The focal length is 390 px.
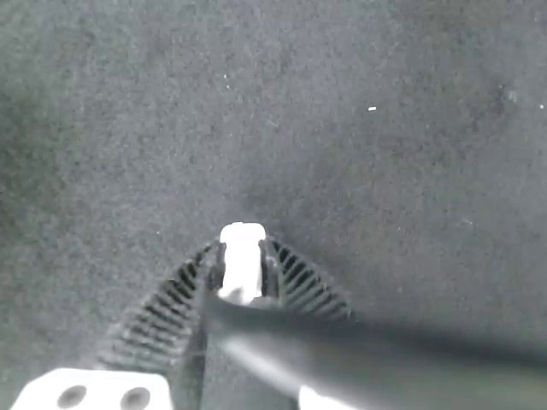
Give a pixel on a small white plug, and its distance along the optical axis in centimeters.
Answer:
(241, 267), 11.5 centimeters

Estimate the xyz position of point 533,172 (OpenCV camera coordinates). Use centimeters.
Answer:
(9.6, -1.0, 14.2)

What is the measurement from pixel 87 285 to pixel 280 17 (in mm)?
115

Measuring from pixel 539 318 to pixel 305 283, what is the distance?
0.339 feet

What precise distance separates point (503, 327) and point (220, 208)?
0.115m

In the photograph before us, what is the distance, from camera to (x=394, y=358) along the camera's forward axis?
8.0cm

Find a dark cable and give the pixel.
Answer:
(359, 337)

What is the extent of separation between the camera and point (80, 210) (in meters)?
0.136

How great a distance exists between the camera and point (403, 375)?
76mm

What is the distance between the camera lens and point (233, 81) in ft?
0.442

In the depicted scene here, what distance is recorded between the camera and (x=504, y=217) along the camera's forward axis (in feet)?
0.468

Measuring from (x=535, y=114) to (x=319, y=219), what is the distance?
86 millimetres

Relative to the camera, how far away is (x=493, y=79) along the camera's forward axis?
138 millimetres

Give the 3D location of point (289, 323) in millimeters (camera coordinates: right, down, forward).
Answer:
(5, 29, 89)

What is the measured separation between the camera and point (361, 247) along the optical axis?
0.464 ft

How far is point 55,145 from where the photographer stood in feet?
0.440
